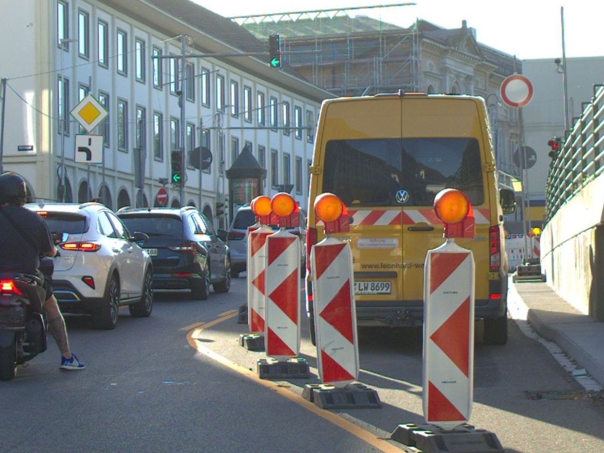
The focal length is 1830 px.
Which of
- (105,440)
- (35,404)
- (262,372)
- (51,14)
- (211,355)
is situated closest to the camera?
(105,440)

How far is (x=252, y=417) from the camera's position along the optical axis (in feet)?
41.7

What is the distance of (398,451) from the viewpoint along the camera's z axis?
434 inches

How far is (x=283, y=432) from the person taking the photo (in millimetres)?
11864

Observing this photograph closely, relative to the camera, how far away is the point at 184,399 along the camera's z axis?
13.8 m

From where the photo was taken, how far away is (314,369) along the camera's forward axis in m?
15.5

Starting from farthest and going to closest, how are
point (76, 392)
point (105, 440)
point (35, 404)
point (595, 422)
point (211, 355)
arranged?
point (211, 355)
point (76, 392)
point (35, 404)
point (595, 422)
point (105, 440)

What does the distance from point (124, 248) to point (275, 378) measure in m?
6.34

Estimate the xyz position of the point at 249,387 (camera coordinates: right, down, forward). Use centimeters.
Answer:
(-42, 128, 1463)

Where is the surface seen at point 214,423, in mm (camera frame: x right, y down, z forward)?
(-595, 1322, 12386)

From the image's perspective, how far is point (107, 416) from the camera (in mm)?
12626

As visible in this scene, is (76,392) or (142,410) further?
(76,392)

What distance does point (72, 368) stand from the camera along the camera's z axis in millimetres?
15878

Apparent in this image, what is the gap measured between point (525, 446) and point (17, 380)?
5.35m

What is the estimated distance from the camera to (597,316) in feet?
69.4

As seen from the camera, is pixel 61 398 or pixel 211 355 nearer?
pixel 61 398

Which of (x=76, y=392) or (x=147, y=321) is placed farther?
(x=147, y=321)

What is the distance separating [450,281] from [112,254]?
34.4 feet

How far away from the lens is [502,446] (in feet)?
35.4

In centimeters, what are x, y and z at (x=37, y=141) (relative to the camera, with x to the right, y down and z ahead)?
(-974, -310, 6751)

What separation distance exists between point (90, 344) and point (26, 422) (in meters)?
6.73

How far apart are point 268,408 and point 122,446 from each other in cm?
213

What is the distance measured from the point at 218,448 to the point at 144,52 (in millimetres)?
67360
